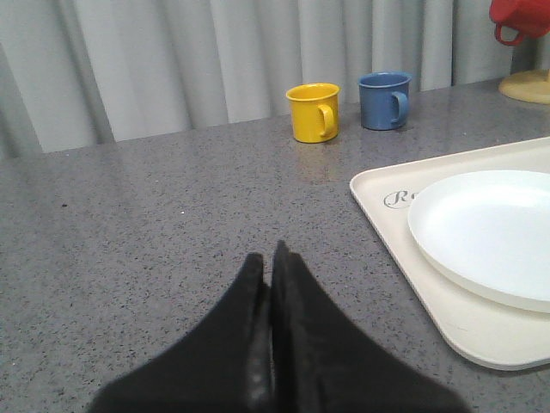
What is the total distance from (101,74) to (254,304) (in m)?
0.678

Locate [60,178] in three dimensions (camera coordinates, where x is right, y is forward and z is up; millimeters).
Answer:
(-313, 618, 13)

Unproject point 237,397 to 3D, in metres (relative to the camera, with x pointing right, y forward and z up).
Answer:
(-0.005, 0.055, -0.027)

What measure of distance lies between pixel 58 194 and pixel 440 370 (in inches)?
19.99

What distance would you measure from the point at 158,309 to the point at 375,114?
1.349 feet

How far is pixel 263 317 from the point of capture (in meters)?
0.097

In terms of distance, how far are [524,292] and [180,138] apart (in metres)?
0.546

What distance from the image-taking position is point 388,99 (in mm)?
589

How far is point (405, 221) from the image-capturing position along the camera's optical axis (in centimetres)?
40.8

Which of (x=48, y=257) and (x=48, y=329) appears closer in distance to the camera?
(x=48, y=329)

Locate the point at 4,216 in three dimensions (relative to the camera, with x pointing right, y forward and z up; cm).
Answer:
(-33.9, 53.2, -3.6)

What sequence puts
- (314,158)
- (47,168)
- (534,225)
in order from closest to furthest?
(534,225) < (314,158) < (47,168)

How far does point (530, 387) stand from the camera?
247 millimetres

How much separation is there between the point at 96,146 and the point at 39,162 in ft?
0.295

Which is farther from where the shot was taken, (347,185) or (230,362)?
(347,185)

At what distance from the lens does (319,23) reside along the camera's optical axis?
0.675 meters

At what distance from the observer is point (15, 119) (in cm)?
71.5

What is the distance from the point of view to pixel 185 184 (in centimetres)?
54.4

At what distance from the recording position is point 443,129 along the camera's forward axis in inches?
23.41

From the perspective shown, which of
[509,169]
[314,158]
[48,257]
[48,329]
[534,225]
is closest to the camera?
[48,329]

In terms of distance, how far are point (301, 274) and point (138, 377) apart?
0.051 metres

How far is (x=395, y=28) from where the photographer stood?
0.697m

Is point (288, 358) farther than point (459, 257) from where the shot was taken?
No
